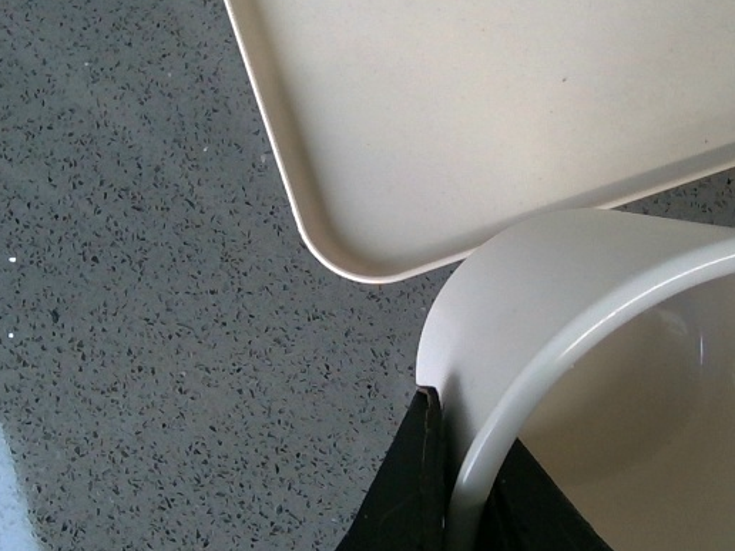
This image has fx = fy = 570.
Q: Which is nearer in depth, the spot at (720, 148) or the spot at (660, 410)?
A. the spot at (720, 148) B. the spot at (660, 410)
A: B.
Q: From where this photo was taken, how far away is the spot at (529, 90)?
A. 5.5 in B. 9.8 in C. 3.1 in D. 17.3 in
A: B.
Q: How far is the spot at (50, 493) from where the picture was taken?
A. 9.1 in B. 13.4 in
A: A.
